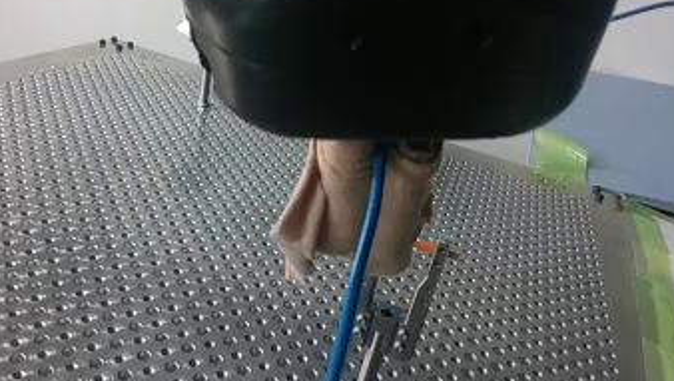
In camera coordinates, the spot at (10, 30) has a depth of 156.9 centimeters.
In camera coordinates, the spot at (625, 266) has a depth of 64.7 centimeters.
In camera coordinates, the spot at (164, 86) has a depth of 83.8 centimeters.
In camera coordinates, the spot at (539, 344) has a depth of 48.7 centimeters.
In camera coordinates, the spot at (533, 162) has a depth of 89.9 centimeters.
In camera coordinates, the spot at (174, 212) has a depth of 54.6 centimeters.
